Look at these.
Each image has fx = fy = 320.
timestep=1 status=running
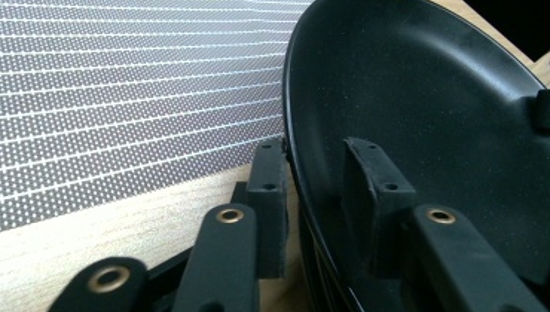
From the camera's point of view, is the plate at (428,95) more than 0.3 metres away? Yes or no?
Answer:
no
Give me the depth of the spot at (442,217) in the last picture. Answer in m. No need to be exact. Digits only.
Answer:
0.07
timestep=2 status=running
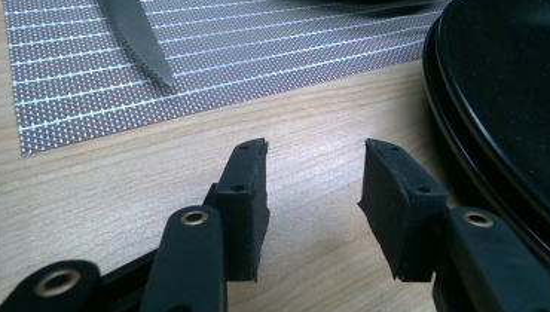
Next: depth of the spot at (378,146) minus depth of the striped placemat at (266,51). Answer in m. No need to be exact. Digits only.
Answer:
-0.08
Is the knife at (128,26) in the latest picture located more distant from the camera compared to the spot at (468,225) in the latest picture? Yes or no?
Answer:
yes
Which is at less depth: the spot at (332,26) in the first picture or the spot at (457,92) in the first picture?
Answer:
spot at (332,26) in the first picture
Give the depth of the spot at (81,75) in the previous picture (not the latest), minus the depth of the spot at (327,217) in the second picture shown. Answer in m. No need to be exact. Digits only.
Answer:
0.04
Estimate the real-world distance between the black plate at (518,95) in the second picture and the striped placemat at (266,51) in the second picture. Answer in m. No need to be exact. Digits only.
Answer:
0.13
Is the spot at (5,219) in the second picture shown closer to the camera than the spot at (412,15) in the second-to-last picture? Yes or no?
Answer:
yes
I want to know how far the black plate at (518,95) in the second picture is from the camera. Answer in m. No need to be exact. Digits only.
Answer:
0.15
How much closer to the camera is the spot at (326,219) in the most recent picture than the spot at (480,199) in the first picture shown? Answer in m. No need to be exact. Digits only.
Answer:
0.05
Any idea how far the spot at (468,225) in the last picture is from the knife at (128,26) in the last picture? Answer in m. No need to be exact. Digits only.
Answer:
0.16
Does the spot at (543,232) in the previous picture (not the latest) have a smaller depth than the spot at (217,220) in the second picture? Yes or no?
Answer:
no
